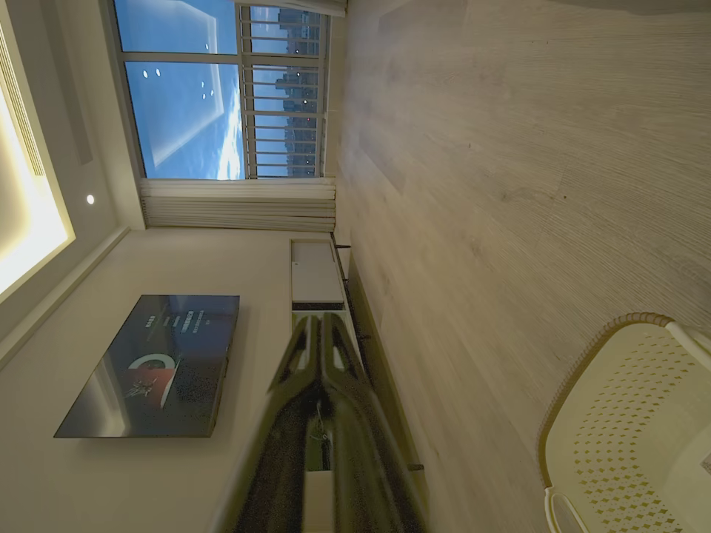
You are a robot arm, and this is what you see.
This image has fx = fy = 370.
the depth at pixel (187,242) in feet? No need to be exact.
about 12 ft

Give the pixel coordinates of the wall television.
(155,362)

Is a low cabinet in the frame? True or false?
true

